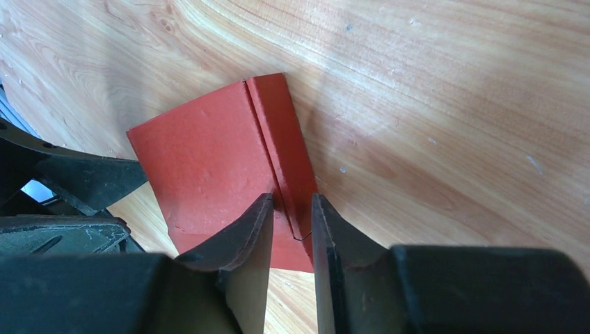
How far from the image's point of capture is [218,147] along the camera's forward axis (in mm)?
154

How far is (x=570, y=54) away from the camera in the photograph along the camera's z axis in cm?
8.8

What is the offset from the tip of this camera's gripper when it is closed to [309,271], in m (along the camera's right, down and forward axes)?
(0.015, 0.037, 0.004)

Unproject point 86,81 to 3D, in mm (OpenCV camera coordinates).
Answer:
(-201, -82, 289)

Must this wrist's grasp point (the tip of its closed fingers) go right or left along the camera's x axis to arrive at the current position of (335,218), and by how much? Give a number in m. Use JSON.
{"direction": "right", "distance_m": 0.022}

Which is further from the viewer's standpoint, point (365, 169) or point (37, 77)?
point (37, 77)

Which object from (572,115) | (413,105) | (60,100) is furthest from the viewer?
(60,100)

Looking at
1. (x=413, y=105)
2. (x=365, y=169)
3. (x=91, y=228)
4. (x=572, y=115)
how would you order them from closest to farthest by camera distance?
(x=572, y=115)
(x=413, y=105)
(x=365, y=169)
(x=91, y=228)

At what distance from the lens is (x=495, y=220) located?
4.56 inches

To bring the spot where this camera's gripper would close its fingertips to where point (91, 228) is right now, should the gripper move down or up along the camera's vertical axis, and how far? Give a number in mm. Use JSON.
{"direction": "down", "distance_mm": 20}

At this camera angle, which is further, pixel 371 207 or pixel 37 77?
pixel 37 77

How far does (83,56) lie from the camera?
0.895 ft

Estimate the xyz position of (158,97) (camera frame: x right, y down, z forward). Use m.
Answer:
(-0.100, -0.051, 0.224)

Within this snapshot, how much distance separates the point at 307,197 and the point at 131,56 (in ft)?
0.59

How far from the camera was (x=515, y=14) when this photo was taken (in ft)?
0.30

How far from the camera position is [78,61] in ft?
0.93

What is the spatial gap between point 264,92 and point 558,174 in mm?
113

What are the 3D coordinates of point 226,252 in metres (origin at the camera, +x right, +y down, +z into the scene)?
(-0.017, 0.023, 0.077)

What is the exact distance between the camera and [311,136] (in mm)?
154

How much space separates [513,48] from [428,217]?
7.2 centimetres

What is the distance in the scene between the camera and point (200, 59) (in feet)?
0.60

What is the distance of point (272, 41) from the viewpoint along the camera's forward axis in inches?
5.81

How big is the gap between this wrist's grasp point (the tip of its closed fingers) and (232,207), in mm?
33

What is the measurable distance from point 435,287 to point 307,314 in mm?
200

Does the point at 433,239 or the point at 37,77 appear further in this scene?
the point at 37,77

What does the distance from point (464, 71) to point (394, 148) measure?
0.130ft
